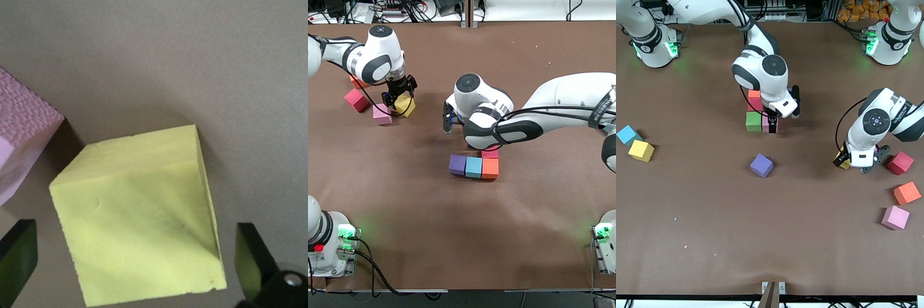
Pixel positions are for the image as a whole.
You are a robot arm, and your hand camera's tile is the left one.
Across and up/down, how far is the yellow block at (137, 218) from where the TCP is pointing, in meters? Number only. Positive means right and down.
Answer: +0.002, -0.021
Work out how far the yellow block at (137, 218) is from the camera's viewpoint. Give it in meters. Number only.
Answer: 0.139
